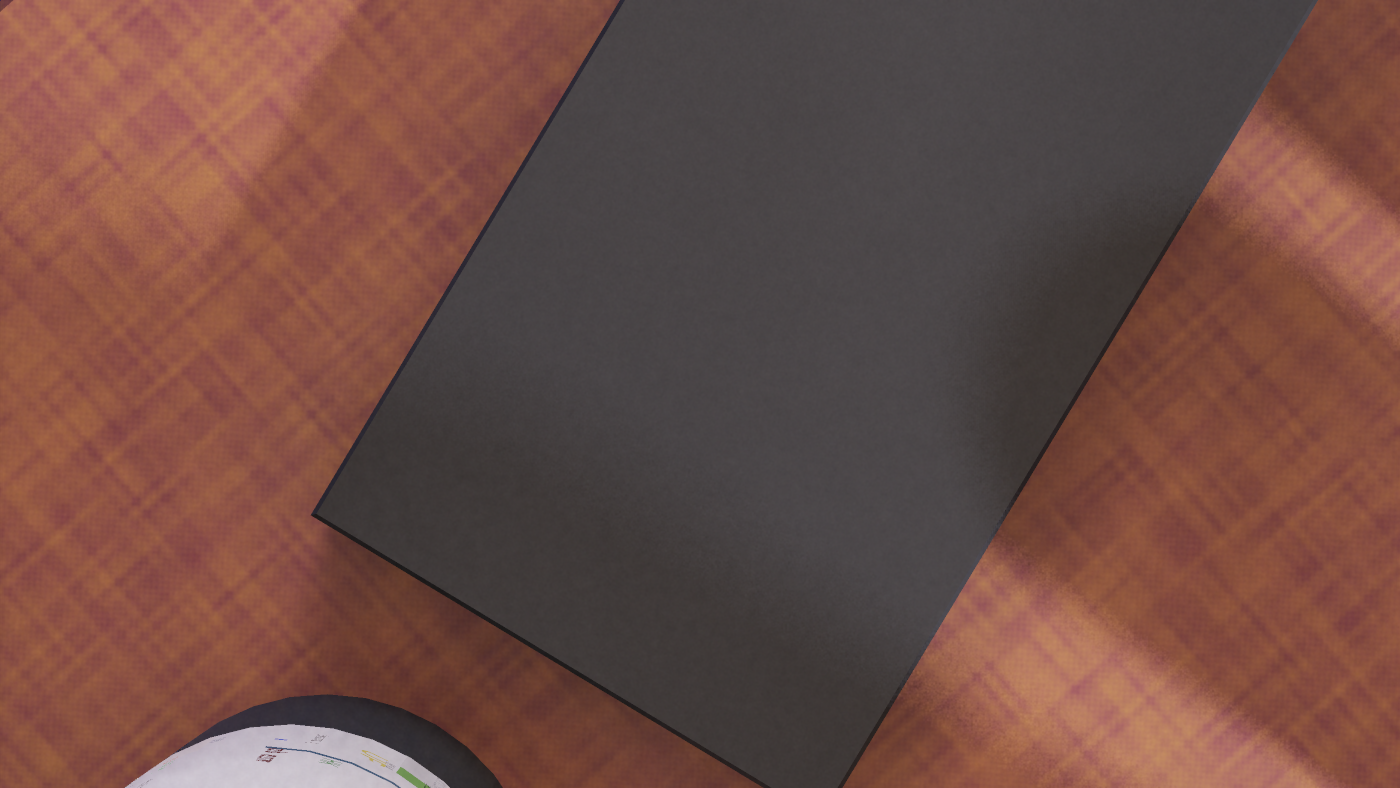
1. Along the viewing direction, how far away is pixel (790, 406)? Answer in inches. Roughly is fine. Leave out the unit.
17
2. Pixel (1379, 109): less than 10 inches from camera?
No
3. How far off is pixel (946, 513) from whoever took this picture? Answer in inches. Roughly is fine. Leave out the unit.
17
4. Distance between pixel (820, 338) and pixel (1301, 229) please
Answer in inches. Roughly is fine. Leave out the unit.
4
5. Can you tell how far pixel (1368, 693) is from the camera? Answer in inches. Roughly is fine. Leave out the unit.
18
6. Work out how far pixel (946, 513) is from pixel (1379, 109). Answer in inches. Roughly is fine. Leave out the unit.
4
7. Guess how far pixel (1360, 233) is from the lens. Answer in inches. Roughly is fine. Leave out the unit.
18
